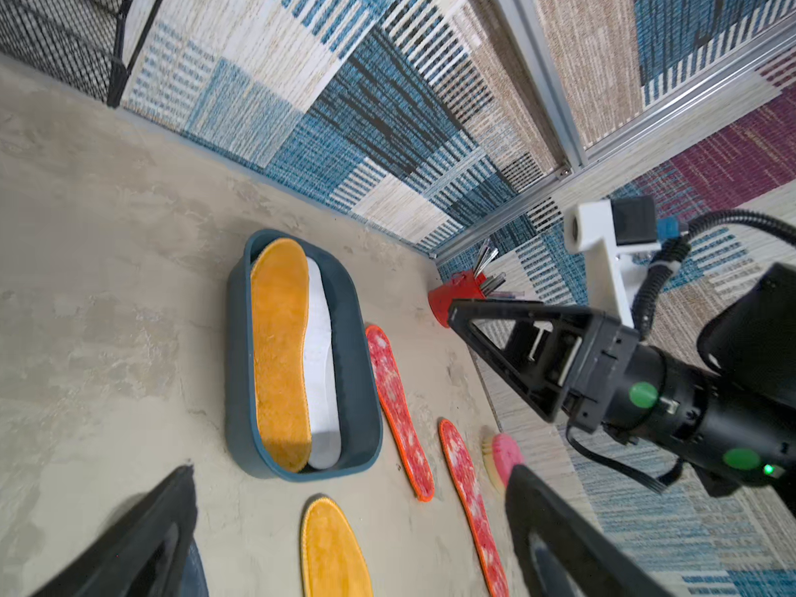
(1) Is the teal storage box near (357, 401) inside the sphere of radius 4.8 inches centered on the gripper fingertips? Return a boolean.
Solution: False
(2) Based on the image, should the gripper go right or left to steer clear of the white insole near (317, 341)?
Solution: Right.
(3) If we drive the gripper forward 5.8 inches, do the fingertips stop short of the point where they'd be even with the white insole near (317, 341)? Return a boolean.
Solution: True
